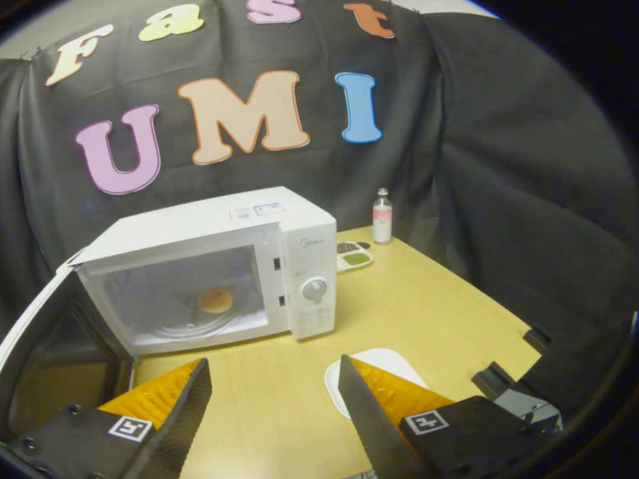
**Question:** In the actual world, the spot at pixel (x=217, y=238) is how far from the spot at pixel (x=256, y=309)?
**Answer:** 201 millimeters

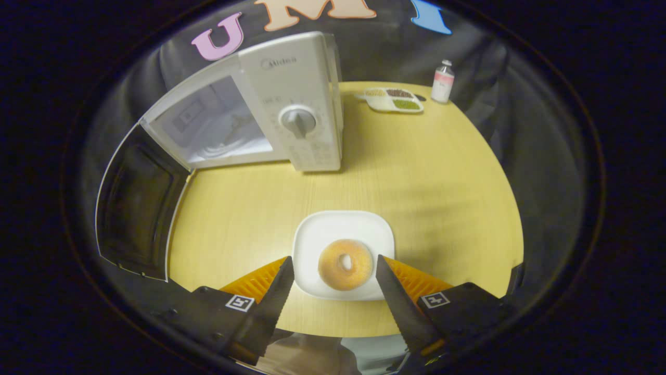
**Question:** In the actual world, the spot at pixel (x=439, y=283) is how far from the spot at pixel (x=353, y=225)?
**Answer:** 162 millimeters

